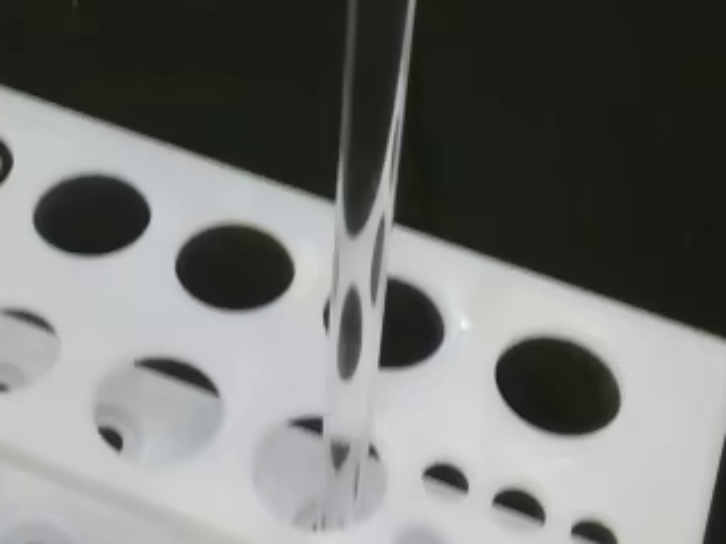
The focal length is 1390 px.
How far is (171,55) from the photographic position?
1.308 ft

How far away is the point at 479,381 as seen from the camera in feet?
0.78

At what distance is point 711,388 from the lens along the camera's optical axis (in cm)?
24.3

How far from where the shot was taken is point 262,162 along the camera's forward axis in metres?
0.38

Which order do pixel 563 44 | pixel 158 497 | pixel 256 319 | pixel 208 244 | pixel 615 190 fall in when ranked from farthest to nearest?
1. pixel 563 44
2. pixel 615 190
3. pixel 208 244
4. pixel 256 319
5. pixel 158 497

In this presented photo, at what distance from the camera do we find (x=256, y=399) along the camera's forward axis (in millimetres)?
230

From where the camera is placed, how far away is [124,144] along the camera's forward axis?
0.853ft

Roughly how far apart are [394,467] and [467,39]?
8.56 inches

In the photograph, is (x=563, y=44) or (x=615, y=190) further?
(x=563, y=44)

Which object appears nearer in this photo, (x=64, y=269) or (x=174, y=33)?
(x=64, y=269)

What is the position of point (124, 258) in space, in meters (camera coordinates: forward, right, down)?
(0.244, -0.042, -0.002)

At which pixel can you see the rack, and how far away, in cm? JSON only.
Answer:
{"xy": [87, 399], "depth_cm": 22.6}

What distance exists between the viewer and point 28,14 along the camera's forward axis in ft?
1.31

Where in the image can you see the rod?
[374, 149]

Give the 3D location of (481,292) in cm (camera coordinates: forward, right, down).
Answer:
(24.9, 2.1, 0.4)

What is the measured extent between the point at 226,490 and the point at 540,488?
0.166ft

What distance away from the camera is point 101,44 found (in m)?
0.40

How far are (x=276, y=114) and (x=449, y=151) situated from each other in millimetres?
50

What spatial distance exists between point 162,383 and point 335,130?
9.9cm
